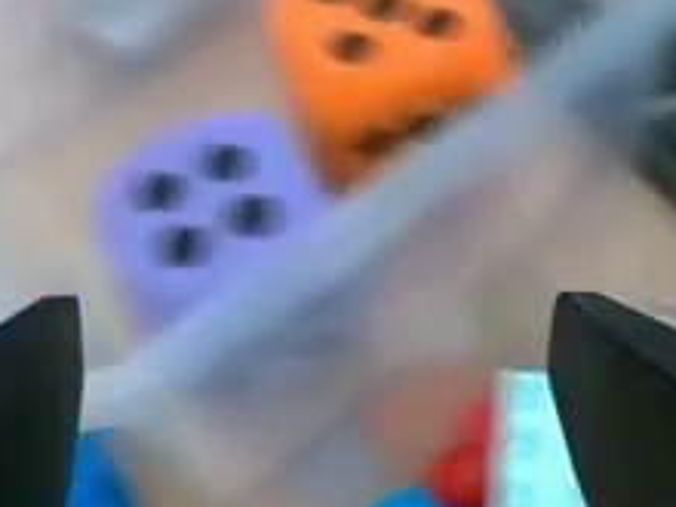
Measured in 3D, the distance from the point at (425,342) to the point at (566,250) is 0.068 m.
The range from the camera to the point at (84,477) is 0.353 m.
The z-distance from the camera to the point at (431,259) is 0.412 m.
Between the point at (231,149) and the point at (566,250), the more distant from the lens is the point at (566,250).
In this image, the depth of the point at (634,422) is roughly 0.092 m.
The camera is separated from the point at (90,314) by 0.419 m.
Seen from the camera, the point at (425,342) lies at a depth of 0.396 m.
